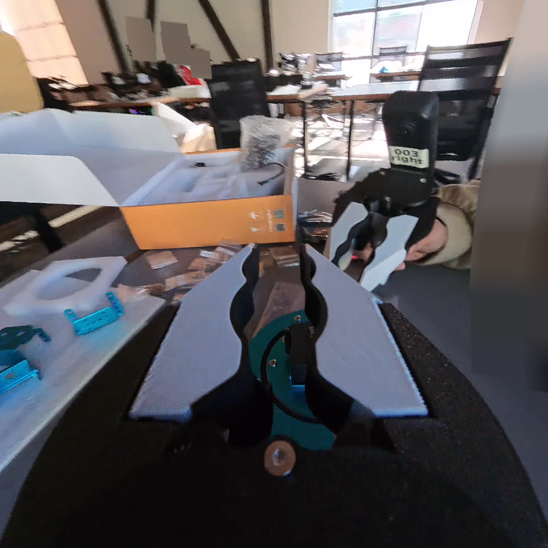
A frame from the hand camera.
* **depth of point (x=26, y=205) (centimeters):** 105
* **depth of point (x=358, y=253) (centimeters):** 35
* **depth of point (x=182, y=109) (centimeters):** 342
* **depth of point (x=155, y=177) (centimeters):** 61
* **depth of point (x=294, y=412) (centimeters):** 19
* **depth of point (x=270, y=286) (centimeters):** 41
